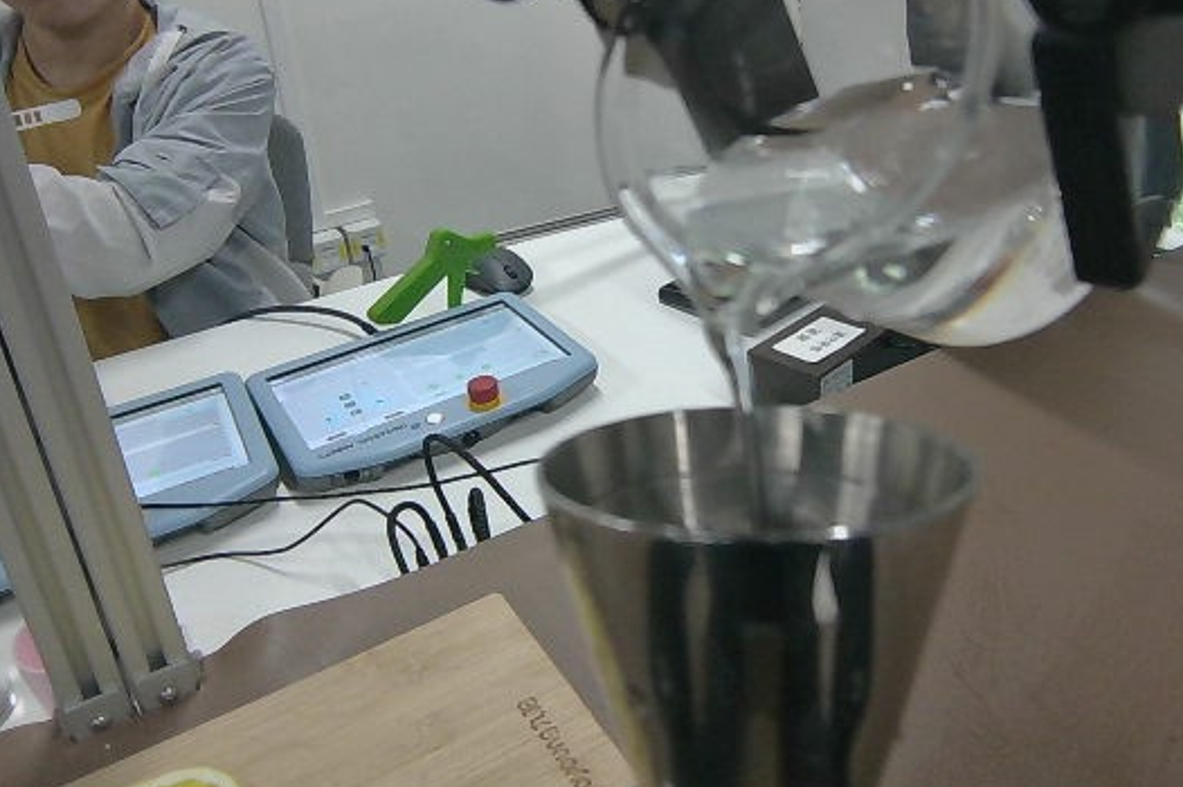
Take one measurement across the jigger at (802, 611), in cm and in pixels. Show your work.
Actual span: about 3.6 cm
Edge pixels: (581, 611), (932, 611)
Span in the image = 932 - 581 = 351 px
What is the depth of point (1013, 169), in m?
0.121
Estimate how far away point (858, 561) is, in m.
0.096
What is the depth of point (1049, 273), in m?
0.132
